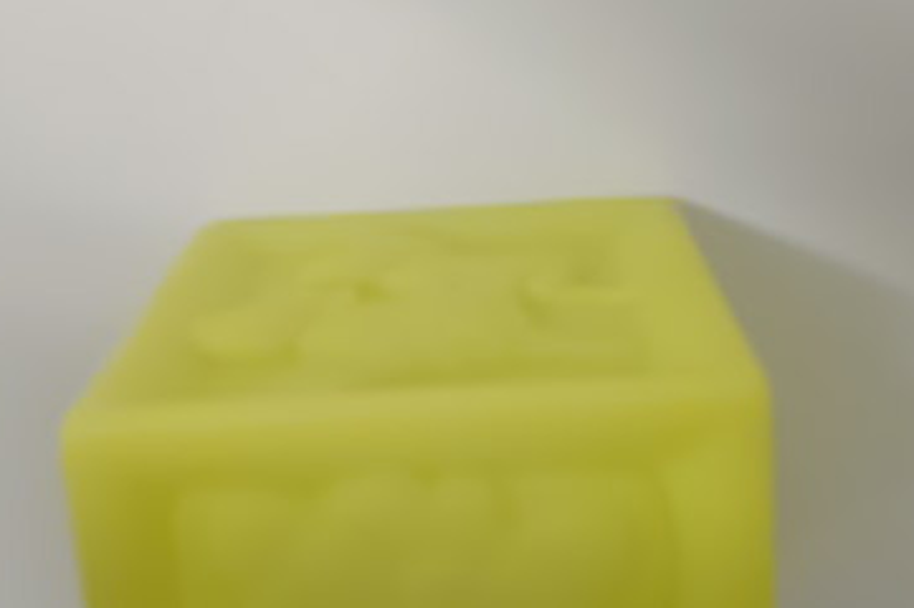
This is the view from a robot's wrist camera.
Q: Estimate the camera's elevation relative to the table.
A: approximately 138 millimeters
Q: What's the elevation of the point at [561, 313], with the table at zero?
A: approximately 32 millimeters
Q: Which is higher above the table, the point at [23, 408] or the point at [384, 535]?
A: the point at [384, 535]
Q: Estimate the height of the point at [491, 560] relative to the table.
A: approximately 50 millimeters
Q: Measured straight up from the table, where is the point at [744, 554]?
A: approximately 50 millimeters
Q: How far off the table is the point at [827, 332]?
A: approximately 0 millimeters
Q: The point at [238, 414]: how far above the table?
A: approximately 47 millimeters
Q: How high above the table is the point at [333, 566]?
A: approximately 49 millimeters
